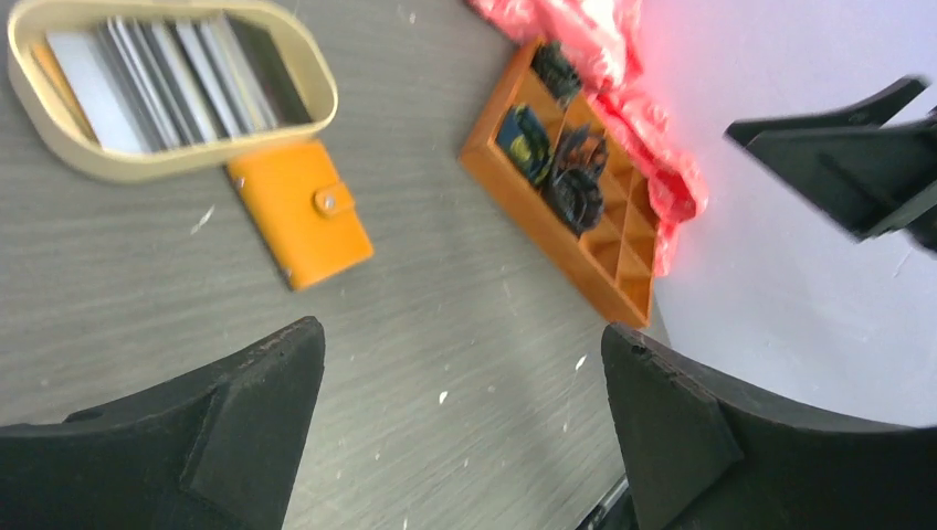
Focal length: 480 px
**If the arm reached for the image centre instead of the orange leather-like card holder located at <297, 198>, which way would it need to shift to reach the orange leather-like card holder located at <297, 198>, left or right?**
left

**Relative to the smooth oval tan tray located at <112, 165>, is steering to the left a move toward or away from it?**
toward

